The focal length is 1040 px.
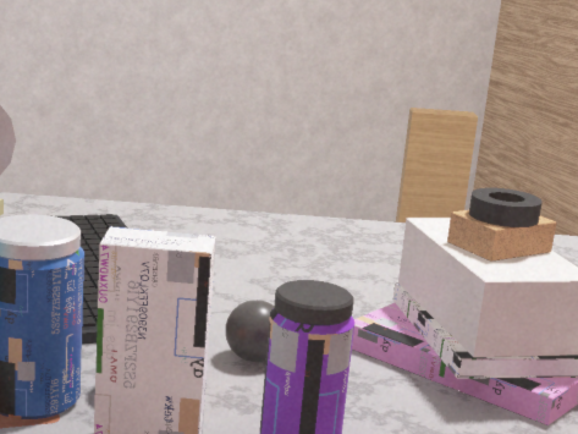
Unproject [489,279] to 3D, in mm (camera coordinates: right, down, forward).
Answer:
(167, 52, 888)

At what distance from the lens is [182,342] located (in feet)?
2.434

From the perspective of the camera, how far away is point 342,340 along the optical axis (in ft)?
2.510

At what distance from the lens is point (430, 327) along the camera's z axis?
0.966 meters

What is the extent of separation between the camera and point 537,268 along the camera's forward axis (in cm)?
92.8

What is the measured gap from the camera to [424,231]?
100.5 centimetres

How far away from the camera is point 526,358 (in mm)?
912

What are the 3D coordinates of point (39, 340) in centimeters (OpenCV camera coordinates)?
(-19.1, 9.5, 78.7)

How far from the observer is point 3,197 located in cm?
138.6

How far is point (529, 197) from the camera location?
3.171ft

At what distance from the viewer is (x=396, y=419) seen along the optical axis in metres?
0.874

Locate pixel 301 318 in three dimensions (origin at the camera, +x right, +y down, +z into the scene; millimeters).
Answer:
(9, 73, 755)
